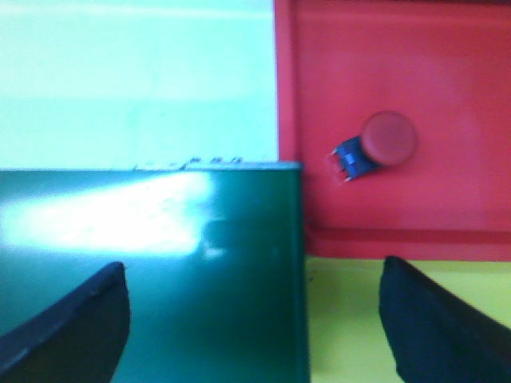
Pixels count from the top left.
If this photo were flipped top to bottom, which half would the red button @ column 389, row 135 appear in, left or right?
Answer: right
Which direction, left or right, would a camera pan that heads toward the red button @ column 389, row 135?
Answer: right
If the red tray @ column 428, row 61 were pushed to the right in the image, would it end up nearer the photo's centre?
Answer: no
